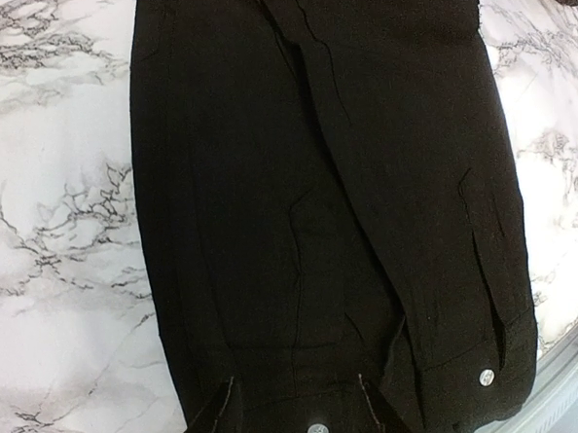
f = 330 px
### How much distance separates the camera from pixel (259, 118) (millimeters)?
Its depth is about 163 mm.

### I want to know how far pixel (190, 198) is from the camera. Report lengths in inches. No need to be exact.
About 6 in from the camera.

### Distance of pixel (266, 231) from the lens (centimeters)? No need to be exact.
It's roughly 16 cm from the lens.

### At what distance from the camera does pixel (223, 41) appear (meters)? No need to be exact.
Roughly 0.16 m.

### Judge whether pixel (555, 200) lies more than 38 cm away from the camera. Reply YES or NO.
NO.

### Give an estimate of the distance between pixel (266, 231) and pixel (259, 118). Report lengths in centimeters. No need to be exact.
6 cm or so.

